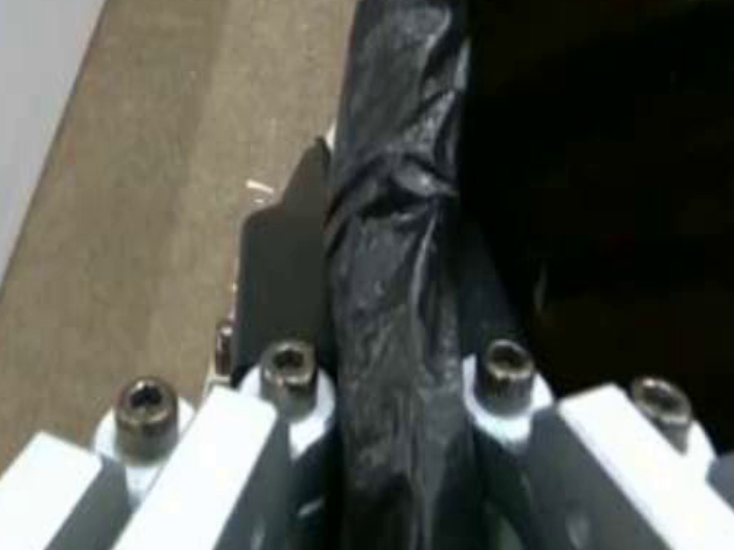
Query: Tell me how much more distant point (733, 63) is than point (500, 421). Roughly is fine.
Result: Approximately 0.11 metres.
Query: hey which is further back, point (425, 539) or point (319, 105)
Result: Point (319, 105).
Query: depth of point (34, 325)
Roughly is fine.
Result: Approximately 0.60 metres.
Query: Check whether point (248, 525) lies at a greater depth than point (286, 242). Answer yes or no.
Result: No.
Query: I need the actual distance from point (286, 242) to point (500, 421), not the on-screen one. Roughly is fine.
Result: Approximately 0.04 metres.
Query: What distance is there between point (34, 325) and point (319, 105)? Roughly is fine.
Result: Approximately 0.32 metres.
